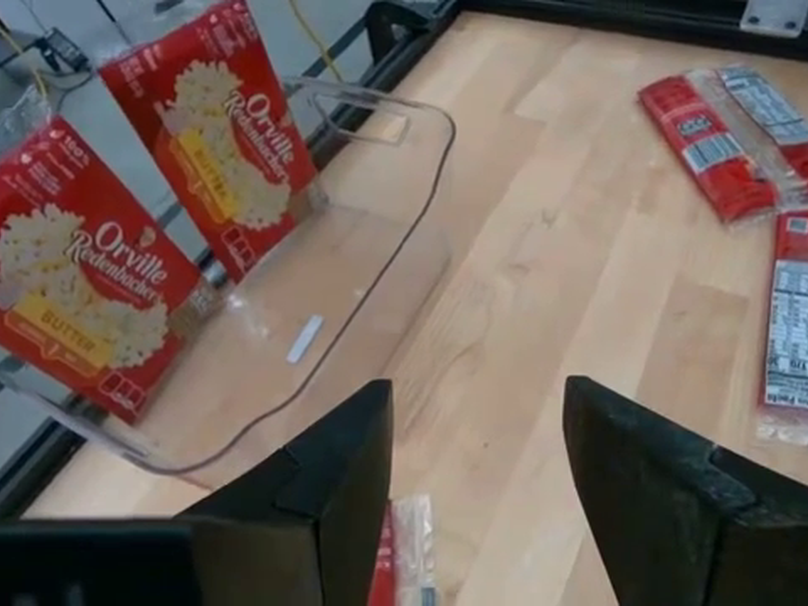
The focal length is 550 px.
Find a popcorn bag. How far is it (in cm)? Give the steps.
Position in the image: (42, 260)
Endpoints: (5, 347), (117, 179)
Size in pixels = √((117 − 5)² + (347 − 179)²) = 202 px
Physical size ≈ 10.3 cm
Depth = focal length × physical size ÷ size in pixels = 550 × 10.3 ÷ 202 = 28.0 cm
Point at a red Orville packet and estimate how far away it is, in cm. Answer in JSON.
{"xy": [191, 83], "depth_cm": 31.7}
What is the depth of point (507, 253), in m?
0.399
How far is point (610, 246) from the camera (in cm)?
39.1
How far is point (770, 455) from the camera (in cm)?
29.5
